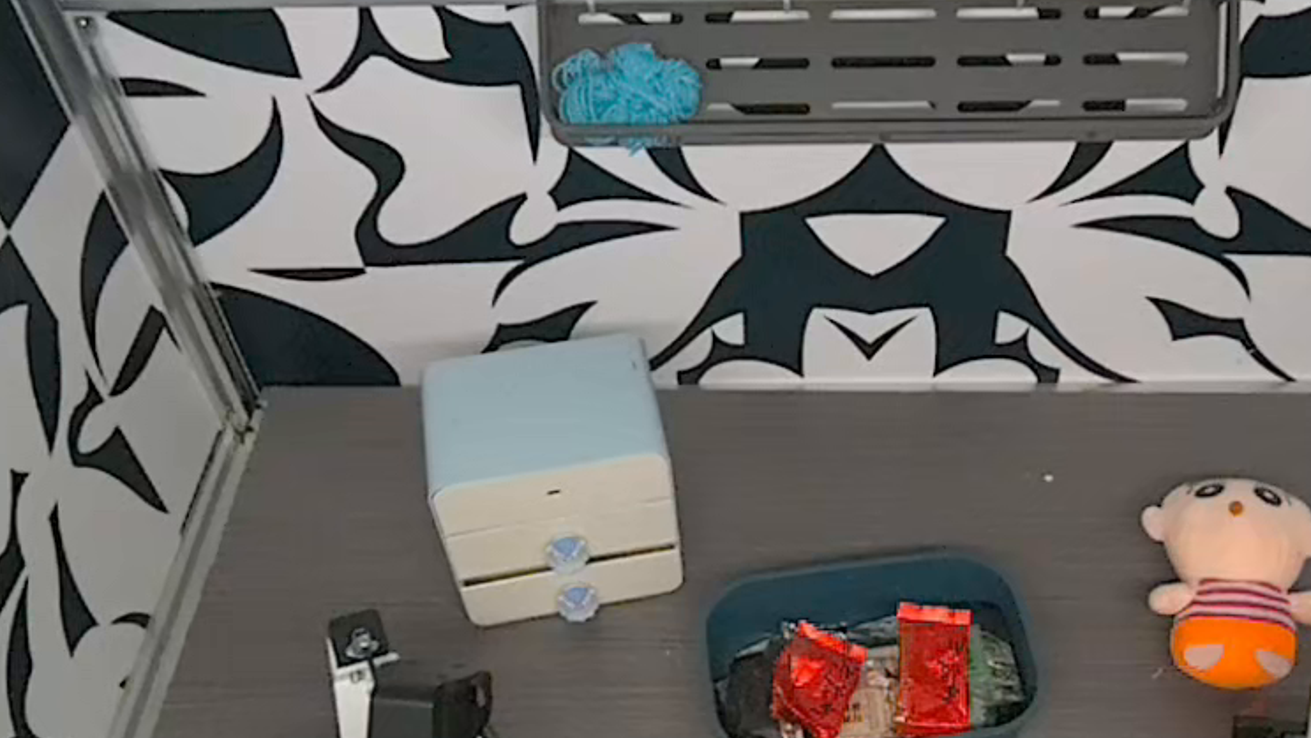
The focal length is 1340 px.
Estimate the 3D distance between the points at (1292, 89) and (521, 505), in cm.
66.6
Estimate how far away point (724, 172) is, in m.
1.09
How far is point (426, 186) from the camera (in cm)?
110.0
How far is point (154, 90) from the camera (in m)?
1.02
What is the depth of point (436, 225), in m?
1.13
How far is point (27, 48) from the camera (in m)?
0.96
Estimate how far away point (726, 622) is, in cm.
99.7
